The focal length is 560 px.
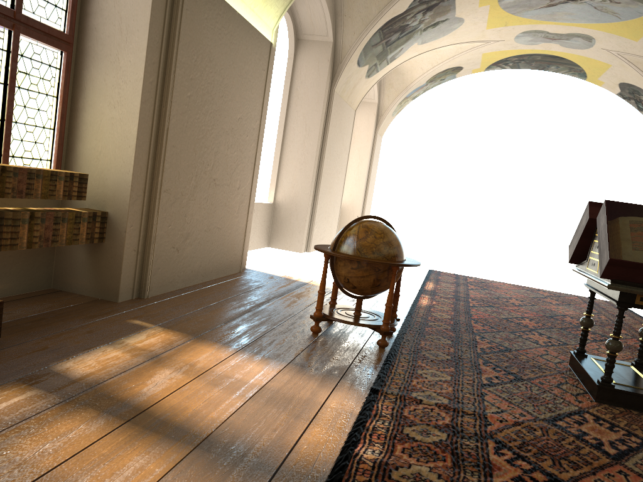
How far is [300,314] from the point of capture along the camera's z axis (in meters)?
7.33

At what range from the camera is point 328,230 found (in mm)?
16314

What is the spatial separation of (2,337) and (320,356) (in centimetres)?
286

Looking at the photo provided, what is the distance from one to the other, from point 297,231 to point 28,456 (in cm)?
1127

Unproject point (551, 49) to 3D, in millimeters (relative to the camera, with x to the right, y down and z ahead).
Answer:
(7754, -6857, 18809)

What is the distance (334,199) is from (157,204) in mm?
9890

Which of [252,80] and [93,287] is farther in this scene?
[252,80]

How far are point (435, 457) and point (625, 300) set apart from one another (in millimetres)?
2777

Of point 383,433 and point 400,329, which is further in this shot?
point 400,329

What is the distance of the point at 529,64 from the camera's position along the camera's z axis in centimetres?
2096

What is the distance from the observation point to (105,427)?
344cm

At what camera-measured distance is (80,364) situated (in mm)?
4395

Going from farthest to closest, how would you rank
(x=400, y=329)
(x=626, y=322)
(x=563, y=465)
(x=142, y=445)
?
(x=626, y=322), (x=400, y=329), (x=563, y=465), (x=142, y=445)

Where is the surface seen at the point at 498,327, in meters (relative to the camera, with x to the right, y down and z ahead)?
(2.65, 1.12, 8.33)

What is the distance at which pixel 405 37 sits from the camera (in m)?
15.3

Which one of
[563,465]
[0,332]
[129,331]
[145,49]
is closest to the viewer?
[563,465]

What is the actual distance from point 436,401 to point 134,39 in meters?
4.98

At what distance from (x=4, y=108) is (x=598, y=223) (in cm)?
604

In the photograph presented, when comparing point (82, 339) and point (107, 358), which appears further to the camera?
point (82, 339)

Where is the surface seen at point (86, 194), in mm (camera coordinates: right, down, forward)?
(-2539, -619, 6011)

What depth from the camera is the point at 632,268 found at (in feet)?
16.4

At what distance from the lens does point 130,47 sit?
6216 millimetres

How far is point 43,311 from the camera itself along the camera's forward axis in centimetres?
568
